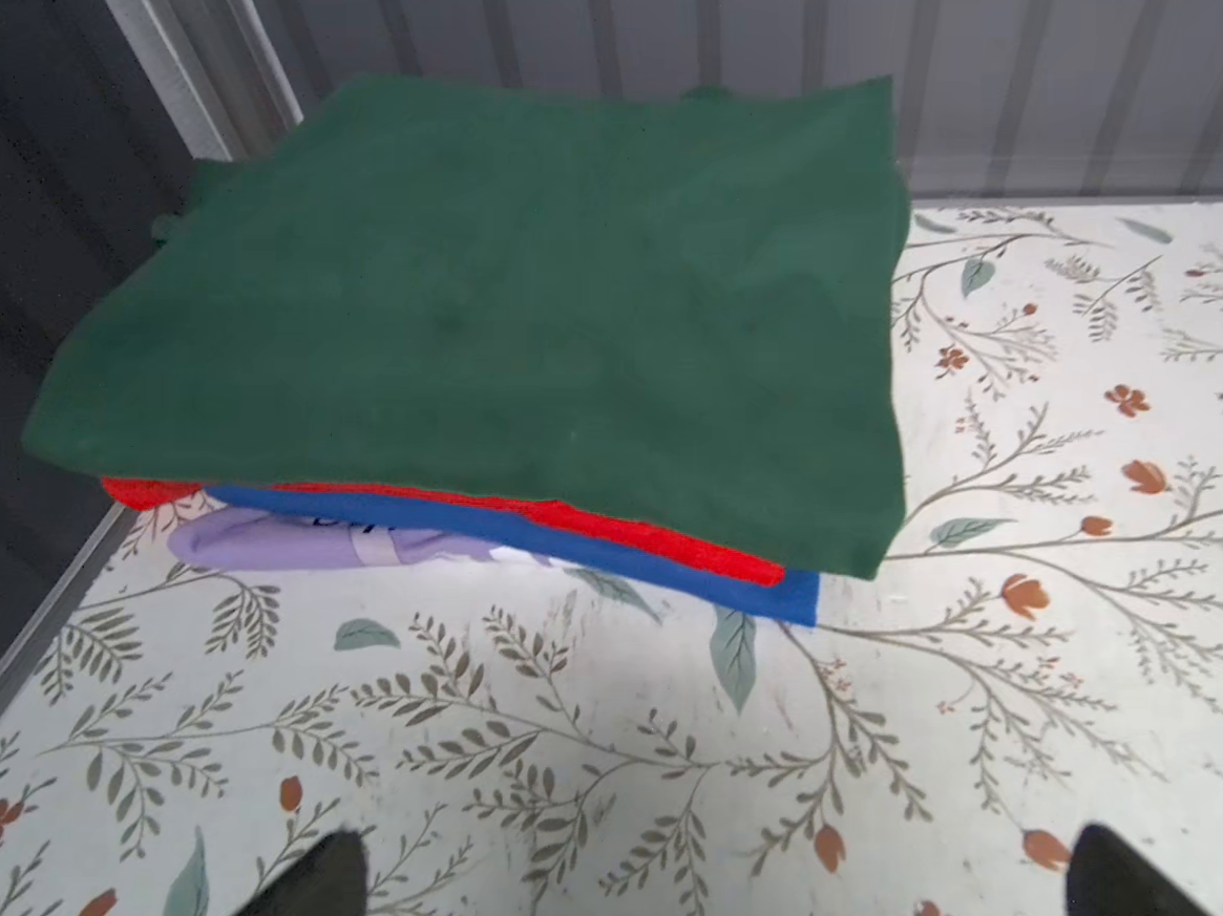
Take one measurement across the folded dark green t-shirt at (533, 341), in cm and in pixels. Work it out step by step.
True size ≈ 27.4 cm
Opposite edges: (72, 332), (891, 349)
Apparent size = sqrt((891 - 72)^2 + (349 - 332)^2) = 819 px
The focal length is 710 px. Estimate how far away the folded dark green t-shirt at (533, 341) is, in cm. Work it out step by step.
Depth = focal length * true size / apparent size = 710 * 27.4 / 819 = 23.8 cm
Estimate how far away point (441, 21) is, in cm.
38.2
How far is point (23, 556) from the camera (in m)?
0.302
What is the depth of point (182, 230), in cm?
26.3
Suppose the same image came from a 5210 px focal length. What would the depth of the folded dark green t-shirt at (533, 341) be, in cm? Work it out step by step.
Depth = focal length * true size / apparent size = 5210 * 27.4 / 819 = 174.3 cm
